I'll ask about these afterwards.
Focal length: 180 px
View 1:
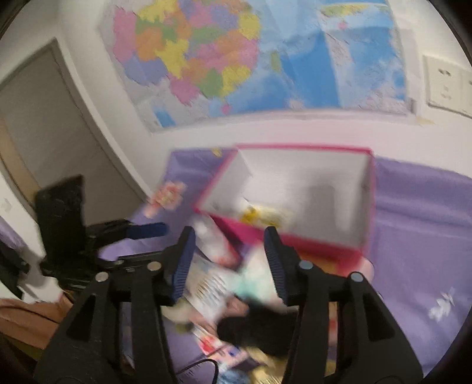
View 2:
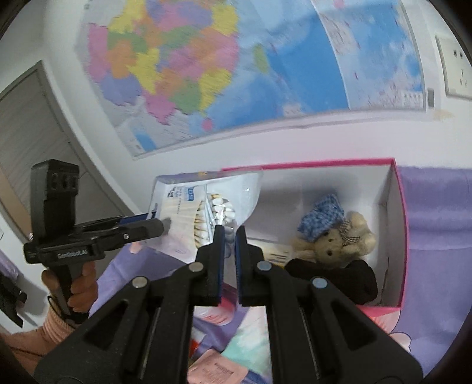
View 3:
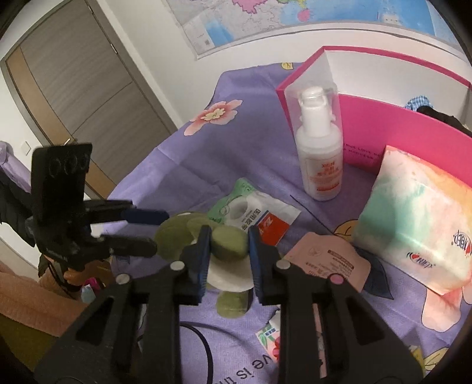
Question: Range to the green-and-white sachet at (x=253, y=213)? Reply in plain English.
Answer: The range from the camera to the green-and-white sachet at (x=253, y=213) is 188 millimeters.

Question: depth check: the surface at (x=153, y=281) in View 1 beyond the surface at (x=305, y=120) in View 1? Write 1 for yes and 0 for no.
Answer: 0

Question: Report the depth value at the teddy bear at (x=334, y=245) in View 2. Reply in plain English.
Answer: The distance between the lens and the teddy bear at (x=334, y=245) in View 2 is 191 millimeters.

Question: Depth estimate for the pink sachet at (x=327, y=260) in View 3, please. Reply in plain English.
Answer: Along the camera's viewing axis, the pink sachet at (x=327, y=260) in View 3 is 112 millimeters out.

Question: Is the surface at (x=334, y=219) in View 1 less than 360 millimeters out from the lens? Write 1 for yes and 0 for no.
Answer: 1

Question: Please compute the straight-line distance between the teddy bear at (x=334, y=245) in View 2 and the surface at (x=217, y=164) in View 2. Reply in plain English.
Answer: Measured point to point, the teddy bear at (x=334, y=245) in View 2 and the surface at (x=217, y=164) in View 2 are 327 millimeters apart.

